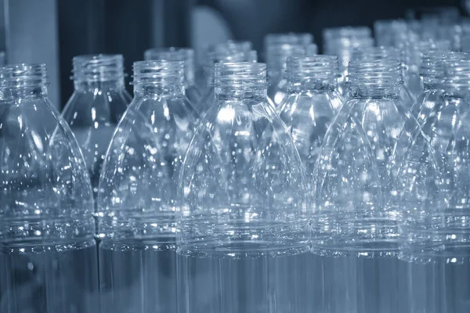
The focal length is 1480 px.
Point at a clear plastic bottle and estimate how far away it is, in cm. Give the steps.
Position in the image: (96, 107)
Edge pixels: (95, 196), (99, 55)
Span in the image = √((99 - 95)² + (196 - 55)²) = 141 px
Real span ≈ 8.1 cm
Distance from the camera = focal length × real span / span in the image = 1480 × 8.1 / 141 = 85.0 cm
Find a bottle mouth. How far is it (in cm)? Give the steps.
Position in the image: (375, 73)
Edge pixels: (348, 72), (401, 73)
Span in the image = √((401 - 348)² + (73 - 72)²) = 53 px
Real span ≈ 2.7 cm
Distance from the camera = focal length × real span / span in the image = 1480 × 2.7 / 53 = 75.4 cm
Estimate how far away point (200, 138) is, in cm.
75.8
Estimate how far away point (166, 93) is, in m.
0.788
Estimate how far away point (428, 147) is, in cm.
73.8
